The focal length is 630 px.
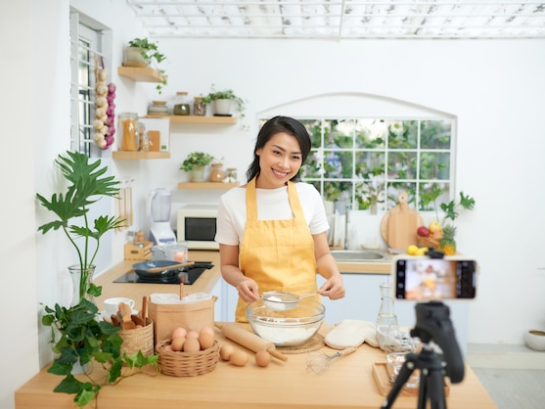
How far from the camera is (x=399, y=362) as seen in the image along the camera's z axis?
6.16 ft

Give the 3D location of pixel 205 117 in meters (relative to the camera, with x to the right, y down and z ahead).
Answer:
(-0.48, -0.63, 4.58)

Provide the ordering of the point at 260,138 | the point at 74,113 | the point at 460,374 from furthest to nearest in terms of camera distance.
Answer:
the point at 74,113 > the point at 260,138 > the point at 460,374

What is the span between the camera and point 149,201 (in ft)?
15.2

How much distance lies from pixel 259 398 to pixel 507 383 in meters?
3.22

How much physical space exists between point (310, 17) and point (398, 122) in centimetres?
121

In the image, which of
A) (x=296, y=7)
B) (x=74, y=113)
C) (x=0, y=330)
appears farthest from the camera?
(x=296, y=7)

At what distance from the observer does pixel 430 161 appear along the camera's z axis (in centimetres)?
494

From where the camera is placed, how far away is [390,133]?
4932mm

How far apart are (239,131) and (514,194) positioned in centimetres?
213

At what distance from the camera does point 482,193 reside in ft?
15.6

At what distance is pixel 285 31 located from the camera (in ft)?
15.1

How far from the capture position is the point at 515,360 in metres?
4.69

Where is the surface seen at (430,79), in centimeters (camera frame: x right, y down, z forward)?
(117, -93, 467)

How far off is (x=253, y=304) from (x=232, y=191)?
1.64ft

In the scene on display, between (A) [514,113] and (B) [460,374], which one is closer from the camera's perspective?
(B) [460,374]

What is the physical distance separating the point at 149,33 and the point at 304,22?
116 centimetres

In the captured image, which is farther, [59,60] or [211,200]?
[211,200]

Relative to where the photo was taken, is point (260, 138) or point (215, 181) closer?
point (260, 138)

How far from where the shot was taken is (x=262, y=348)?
204 cm

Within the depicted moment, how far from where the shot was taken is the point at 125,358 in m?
1.84

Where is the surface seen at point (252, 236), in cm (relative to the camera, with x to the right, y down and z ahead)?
(-8, 12, 245)

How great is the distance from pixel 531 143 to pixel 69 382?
12.9ft
